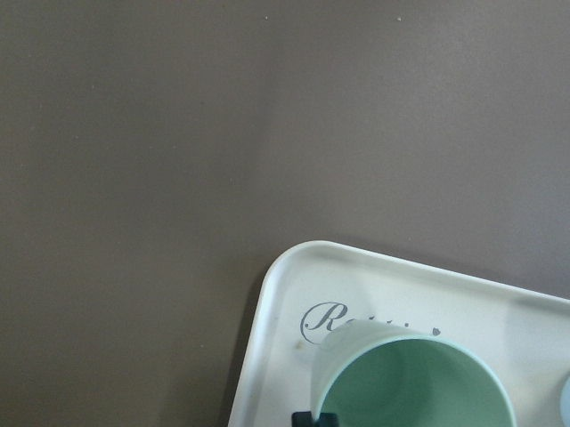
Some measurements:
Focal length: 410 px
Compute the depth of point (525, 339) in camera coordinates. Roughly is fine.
27 cm.
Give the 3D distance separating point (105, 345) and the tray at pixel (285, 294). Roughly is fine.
11 cm.
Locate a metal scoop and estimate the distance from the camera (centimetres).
No metal scoop in view, so I can't say.
